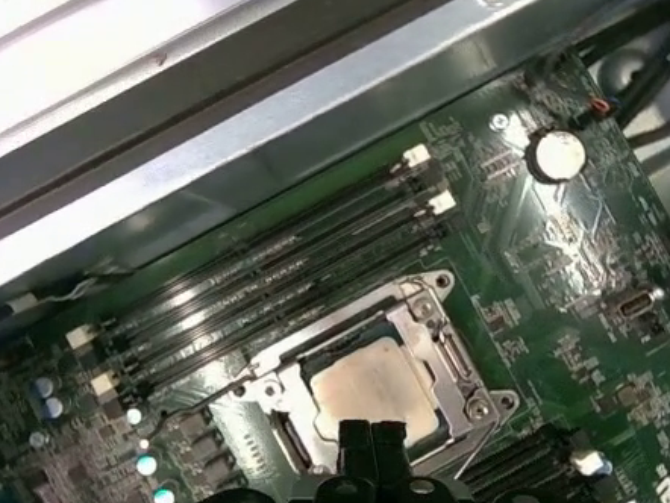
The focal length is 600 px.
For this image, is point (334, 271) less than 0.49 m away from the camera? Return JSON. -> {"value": true}
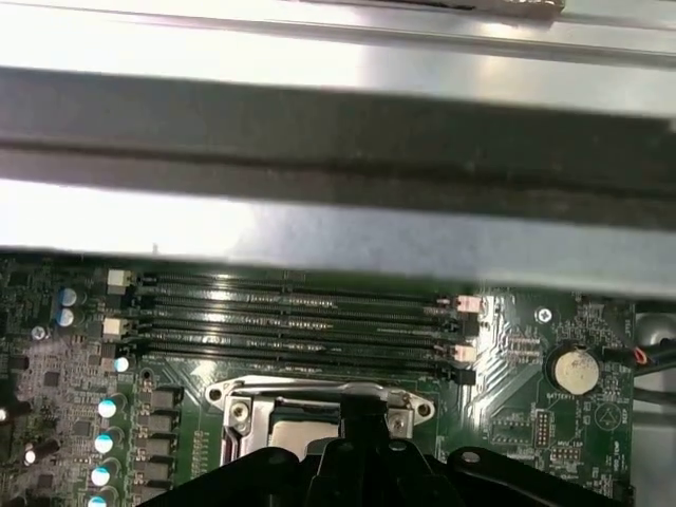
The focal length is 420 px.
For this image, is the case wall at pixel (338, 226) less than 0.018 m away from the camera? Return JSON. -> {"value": false}
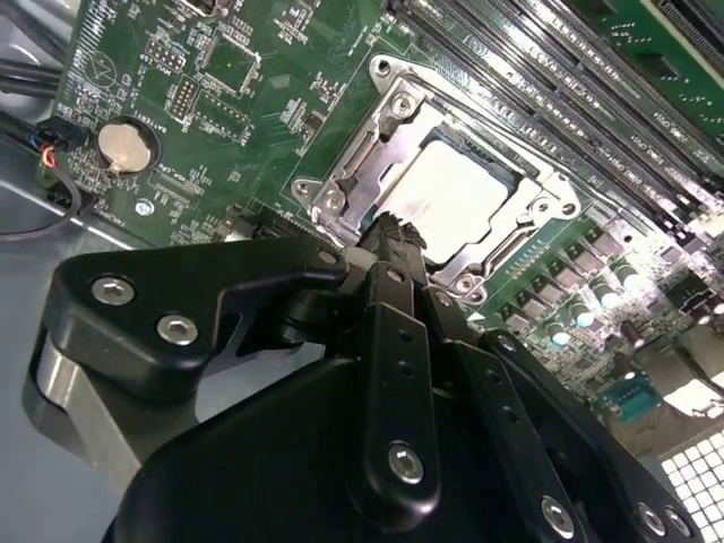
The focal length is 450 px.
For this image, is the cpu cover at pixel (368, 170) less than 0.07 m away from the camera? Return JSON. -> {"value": false}
